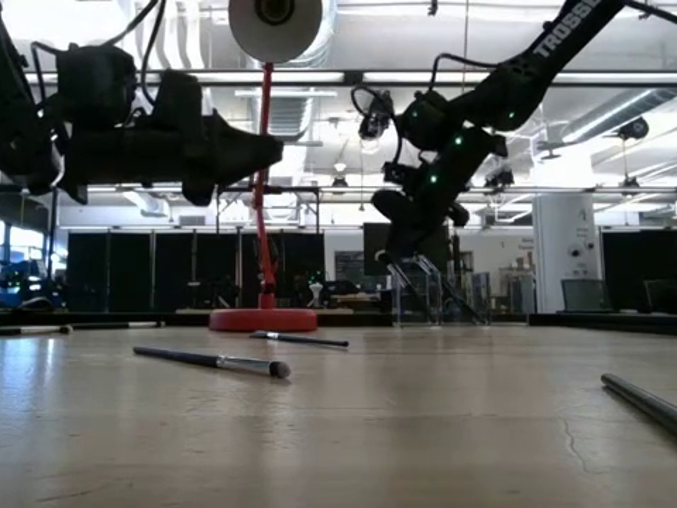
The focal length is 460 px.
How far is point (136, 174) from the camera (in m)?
0.44
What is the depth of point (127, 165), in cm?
44.4
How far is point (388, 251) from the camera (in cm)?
69.9
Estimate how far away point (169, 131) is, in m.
0.45
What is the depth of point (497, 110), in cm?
56.2
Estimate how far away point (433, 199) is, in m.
0.63
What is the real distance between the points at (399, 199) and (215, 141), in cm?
29.3
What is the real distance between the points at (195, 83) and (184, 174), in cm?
9.3
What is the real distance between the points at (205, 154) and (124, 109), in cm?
13.2
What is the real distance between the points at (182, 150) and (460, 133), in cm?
39.0
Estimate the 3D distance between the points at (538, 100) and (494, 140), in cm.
7.3
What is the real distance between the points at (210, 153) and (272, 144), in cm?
6.7
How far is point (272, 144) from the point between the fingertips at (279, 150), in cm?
1.9
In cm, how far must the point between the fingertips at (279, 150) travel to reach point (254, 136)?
3.5
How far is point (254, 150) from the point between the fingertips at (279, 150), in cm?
3.6
